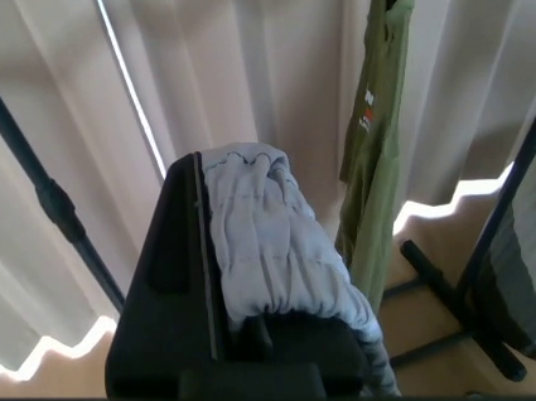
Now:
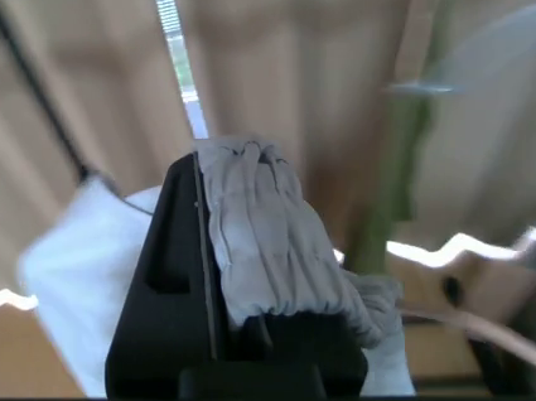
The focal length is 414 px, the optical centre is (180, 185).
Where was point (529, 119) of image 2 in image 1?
[450, 69]
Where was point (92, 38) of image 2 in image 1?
[15, 41]
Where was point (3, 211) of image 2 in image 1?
out of view
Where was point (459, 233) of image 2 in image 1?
[406, 195]
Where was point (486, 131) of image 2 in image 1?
[418, 88]
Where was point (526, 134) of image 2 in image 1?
[449, 85]
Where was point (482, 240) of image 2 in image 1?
[425, 197]
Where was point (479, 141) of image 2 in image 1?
[414, 99]
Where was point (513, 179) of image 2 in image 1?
[444, 131]
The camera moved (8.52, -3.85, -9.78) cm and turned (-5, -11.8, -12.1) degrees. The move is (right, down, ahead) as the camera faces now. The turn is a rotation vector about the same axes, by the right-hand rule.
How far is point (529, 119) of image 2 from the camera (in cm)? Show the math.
Match in image 1: (450, 69)
Lens distortion: small
With the camera's turn undone = (450, 69) rotated by (5, 11.8, 12.1) degrees = (631, 86)
Parallax in x = 631 - 529 = 102 px
Pixels from centre = 631 - 180 = 451 px
Depth = (focal length * move right - pixels from centre * move ahead) / parallax = (414 * 8.52 - 451 * (-9.78)) / 102 = (3527.28 - (-4410.78)) / 102 = 7938.06 / 102 = 77.8 cm
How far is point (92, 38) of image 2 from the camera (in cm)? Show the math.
Match in image 1: (15, 41)
Lens distortion: small
With the camera's turn undone = (15, 41) rotated by (5, 11.8, 12.1) degrees = (139, -15)
Parallax in y = -15 - 38 = -53 px
Pixels from centre = -15 - 185 = -200 px
Depth = (focal length * move down - pixels from centre * move ahead) / parallax = (414 * (-3.85) - (-200) * (-9.78)) / (-53) = (-1593.9 - 1956) / (-53) = -3549.9 / (-53) = 67.0 cm
